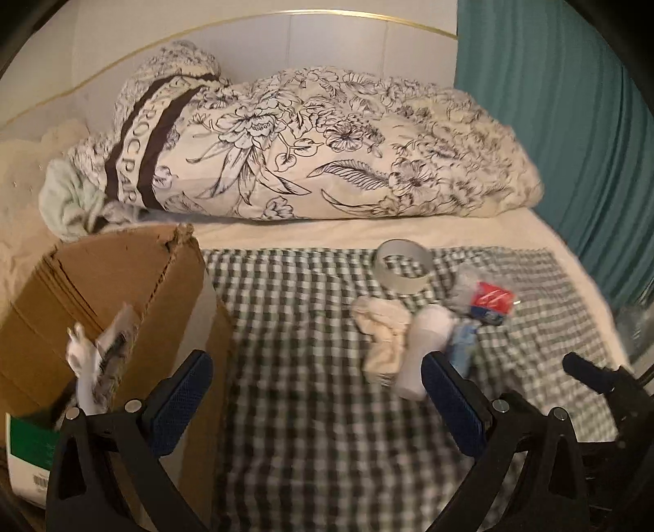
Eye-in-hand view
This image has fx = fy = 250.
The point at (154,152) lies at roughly 32.2 cm from the camera.
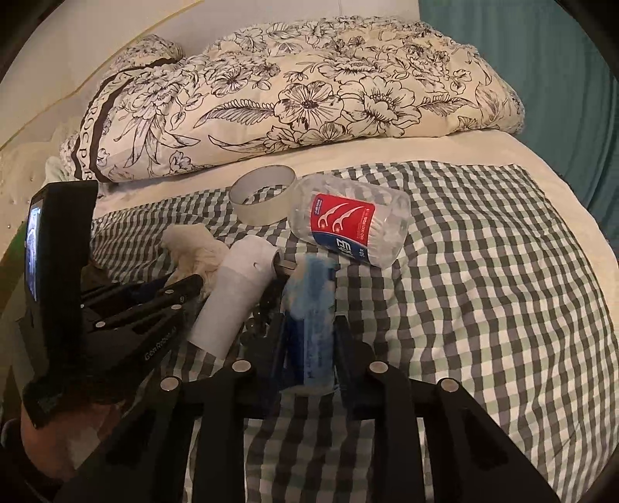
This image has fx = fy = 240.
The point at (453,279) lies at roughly 17.0 cm from the camera.
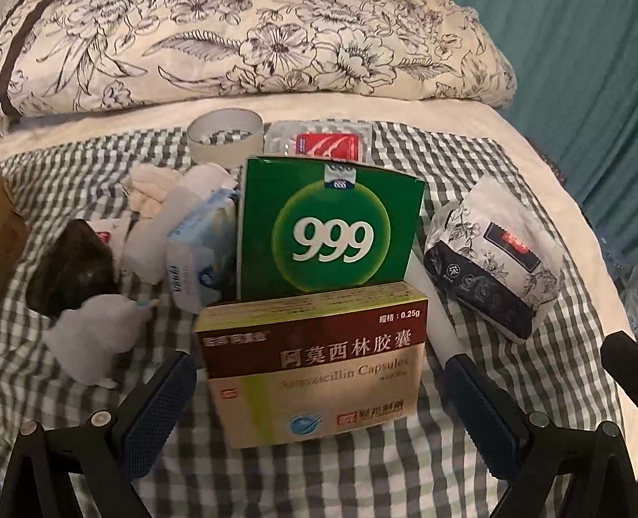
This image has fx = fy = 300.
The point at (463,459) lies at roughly 14.4 cm from the camera.
